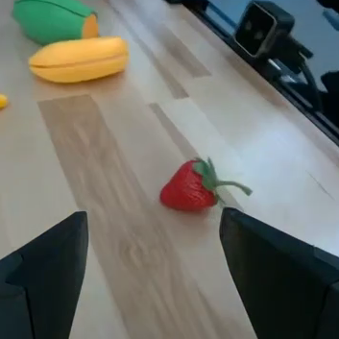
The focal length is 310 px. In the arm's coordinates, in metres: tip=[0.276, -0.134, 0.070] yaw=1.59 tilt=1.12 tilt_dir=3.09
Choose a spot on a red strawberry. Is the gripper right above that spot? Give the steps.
Red strawberry: at (191, 188)
Spot straight below the gripper: (123, 303)
Error right in the image ≈ 0.037 m
Error up in the image ≈ 0.060 m
Image right, in the arm's axes = (cos(yaw), sin(yaw)) = (cos(1.59), sin(1.59)) = (-0.019, 1.000)
Image up, in the arm's axes = (-sin(yaw), cos(yaw)) = (-1.000, -0.019)
Move = error right × image right + error up × image up = 0.037 × (-0.019, 1.000) + 0.060 × (-1.000, -0.019) = (-0.061, 0.036) m
New position = tip + move = (0.276, -0.134) + (-0.061, 0.036) = (0.215, -0.098) m
Length of the move = √((-0.061)² + 0.036²) = 0.071 m
Lined up (within 0.02 m)? 0.071 ≥ 0.02, so no
